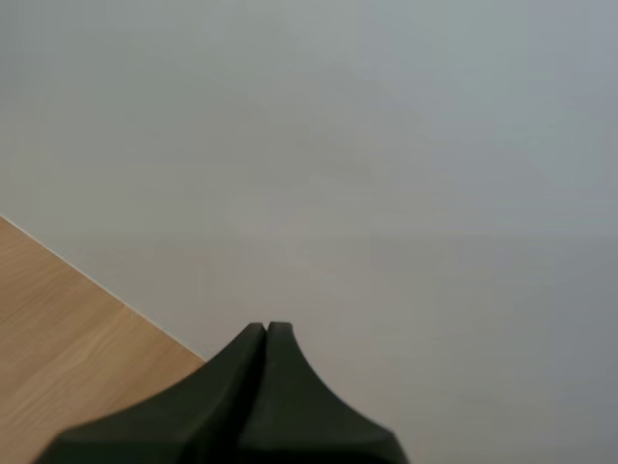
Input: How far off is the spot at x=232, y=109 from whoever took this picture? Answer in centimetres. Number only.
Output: 31.9
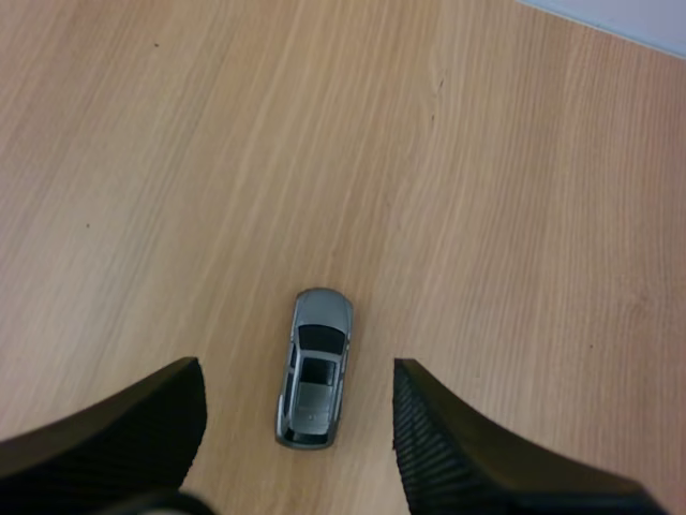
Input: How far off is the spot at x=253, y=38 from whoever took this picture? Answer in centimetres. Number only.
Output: 22.0
